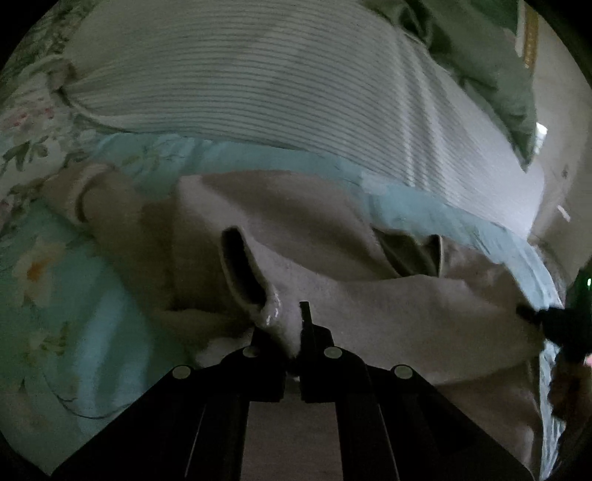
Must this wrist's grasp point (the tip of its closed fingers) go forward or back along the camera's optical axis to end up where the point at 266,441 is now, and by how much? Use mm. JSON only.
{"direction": "back", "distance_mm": 25}

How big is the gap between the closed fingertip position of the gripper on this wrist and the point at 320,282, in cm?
5.7

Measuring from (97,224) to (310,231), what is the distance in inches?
8.27

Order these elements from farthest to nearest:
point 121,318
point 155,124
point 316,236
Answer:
1. point 155,124
2. point 316,236
3. point 121,318

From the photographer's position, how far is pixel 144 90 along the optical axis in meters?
0.251

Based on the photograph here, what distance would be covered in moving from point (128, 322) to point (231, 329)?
8.4 centimetres

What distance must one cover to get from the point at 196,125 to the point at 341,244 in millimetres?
289

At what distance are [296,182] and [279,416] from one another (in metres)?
0.203

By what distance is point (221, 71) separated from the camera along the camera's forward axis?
0.828ft

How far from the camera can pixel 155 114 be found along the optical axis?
0.918 feet

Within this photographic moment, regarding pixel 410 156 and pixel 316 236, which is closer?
pixel 316 236

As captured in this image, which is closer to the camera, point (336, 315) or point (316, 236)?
point (336, 315)

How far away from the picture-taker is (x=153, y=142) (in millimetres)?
275

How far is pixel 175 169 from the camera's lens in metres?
0.255

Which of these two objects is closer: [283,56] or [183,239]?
[183,239]

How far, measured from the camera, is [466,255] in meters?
0.292

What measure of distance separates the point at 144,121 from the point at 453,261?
54.3cm

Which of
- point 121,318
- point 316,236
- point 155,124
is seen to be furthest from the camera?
point 155,124

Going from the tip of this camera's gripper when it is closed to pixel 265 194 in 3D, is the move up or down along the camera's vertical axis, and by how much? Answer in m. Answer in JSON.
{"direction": "up", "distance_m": 0.086}

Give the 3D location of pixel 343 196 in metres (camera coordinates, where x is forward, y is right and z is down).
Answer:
(0.242, 0.057, -0.057)

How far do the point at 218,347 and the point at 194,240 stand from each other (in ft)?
0.248

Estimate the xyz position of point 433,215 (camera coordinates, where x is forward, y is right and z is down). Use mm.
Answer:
(362, 262, -60)

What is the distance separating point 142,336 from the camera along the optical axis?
133mm

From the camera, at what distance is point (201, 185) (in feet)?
0.620

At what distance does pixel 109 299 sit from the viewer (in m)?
0.140

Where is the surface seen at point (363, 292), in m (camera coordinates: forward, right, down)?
(0.187, 0.062, 0.037)

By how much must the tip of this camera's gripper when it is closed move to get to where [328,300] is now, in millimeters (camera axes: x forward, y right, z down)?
(43, 29, 5)
